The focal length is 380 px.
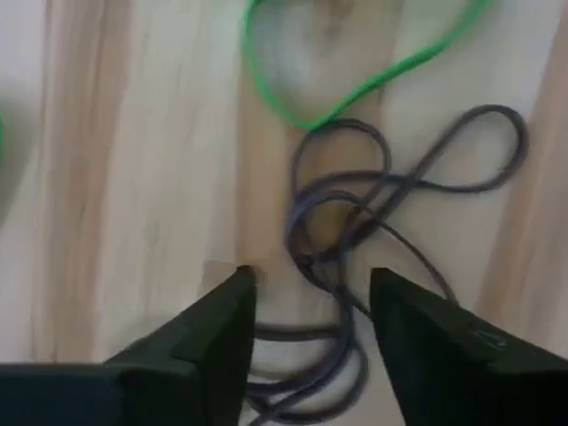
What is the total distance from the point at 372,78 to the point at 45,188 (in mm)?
88

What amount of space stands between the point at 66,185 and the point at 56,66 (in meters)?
0.028

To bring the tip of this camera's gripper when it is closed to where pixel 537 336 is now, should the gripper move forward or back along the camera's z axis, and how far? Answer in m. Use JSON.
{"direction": "forward", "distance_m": 0.022}

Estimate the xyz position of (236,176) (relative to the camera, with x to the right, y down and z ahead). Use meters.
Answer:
(-0.013, -0.010, 0.102)

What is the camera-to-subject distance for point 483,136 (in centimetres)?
11.0

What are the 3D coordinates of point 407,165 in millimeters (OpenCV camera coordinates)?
(35, -14, 109)

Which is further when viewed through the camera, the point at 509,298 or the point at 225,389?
the point at 509,298

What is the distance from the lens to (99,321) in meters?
0.105

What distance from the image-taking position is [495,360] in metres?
0.058

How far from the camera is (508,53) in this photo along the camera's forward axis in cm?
10.6

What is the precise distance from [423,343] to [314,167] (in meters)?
0.052

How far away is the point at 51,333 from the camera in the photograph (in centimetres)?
10.3

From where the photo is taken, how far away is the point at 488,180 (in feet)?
0.374

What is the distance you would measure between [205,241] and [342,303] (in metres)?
0.045

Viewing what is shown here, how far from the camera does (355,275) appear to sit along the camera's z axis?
0.372 ft

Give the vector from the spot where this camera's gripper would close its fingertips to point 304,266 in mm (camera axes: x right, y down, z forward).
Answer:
(-3, -5, 1)

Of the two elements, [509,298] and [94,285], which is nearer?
[94,285]

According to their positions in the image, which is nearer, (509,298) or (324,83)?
(324,83)

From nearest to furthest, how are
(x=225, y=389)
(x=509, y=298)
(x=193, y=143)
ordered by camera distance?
(x=225, y=389) → (x=193, y=143) → (x=509, y=298)

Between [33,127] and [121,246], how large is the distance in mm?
36

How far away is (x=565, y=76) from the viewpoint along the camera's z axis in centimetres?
11.1

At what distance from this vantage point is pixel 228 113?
0.098 metres

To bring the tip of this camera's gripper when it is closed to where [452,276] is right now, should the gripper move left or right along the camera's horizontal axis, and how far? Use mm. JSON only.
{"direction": "right", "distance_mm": 44}

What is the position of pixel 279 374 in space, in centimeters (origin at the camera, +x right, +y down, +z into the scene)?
(-0.1, 5.0, 11.8)

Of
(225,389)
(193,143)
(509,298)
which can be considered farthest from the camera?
(509,298)

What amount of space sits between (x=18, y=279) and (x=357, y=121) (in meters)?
0.099

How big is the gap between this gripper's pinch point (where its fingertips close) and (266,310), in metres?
0.016
